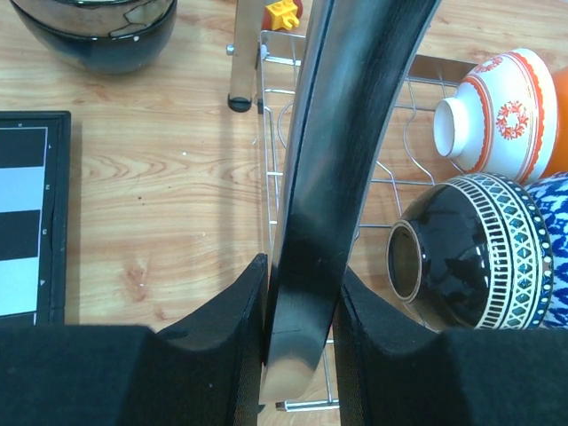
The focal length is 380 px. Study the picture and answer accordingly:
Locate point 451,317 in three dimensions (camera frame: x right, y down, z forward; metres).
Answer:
(0.096, 0.060, 0.213)

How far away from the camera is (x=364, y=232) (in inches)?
13.29

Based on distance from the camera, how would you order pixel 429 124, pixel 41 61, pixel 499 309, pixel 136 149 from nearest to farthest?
pixel 499 309, pixel 136 149, pixel 41 61, pixel 429 124

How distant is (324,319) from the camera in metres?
0.106

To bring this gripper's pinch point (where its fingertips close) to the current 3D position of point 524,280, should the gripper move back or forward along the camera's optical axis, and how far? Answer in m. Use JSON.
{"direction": "forward", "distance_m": 0.042}

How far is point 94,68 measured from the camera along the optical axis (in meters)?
0.320

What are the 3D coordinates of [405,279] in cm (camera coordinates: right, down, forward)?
(7.7, 4.2, 24.0)

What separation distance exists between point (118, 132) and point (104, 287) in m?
0.136

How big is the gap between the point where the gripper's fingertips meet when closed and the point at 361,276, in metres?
0.182

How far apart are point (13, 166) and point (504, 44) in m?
0.586

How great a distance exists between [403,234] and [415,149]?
18.0cm

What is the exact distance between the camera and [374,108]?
75 millimetres

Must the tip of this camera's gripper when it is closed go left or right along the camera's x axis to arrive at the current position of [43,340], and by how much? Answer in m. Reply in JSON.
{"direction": "left", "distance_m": 0.028}

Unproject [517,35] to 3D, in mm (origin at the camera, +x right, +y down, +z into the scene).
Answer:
(338, -257, 534)

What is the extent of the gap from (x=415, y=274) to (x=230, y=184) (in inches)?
6.91

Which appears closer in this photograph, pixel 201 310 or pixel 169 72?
pixel 201 310

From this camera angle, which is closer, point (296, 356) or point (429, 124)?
point (296, 356)

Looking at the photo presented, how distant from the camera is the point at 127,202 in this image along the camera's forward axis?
30.8 cm

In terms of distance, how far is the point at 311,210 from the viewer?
0.087 m

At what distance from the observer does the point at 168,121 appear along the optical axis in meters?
0.350

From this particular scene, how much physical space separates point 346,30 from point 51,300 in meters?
0.254

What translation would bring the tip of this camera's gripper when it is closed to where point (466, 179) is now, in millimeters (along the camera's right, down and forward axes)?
(108, -41, 85)

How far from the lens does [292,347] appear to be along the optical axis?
0.111 m

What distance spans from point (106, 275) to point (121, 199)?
2.45 inches

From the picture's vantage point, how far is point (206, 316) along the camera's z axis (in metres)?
0.088

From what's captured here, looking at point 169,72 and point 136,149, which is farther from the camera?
point 169,72

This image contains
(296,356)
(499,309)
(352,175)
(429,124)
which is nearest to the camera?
(352,175)
